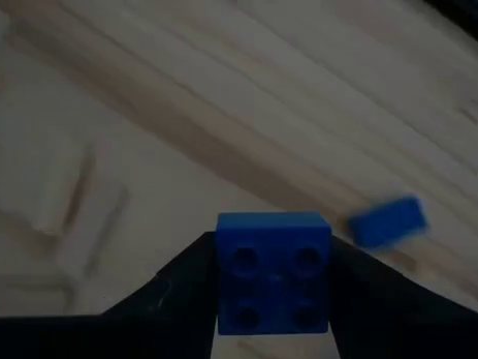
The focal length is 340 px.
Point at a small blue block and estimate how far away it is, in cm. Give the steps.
Position in the image: (394, 221)
Opposite edges: (354, 238), (421, 211)
Size in pixels = √((421 − 354)² + (238 − 211)²) = 72 px
Physical size ≈ 6.5 cm
Distance = focal length × physical size / size in pixels = 340 × 6.5 / 72 = 30.7 cm
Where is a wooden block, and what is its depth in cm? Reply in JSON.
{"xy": [18, 171], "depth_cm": 26.3}
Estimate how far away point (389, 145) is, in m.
0.326
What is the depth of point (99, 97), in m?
0.280
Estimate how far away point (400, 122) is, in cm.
33.1
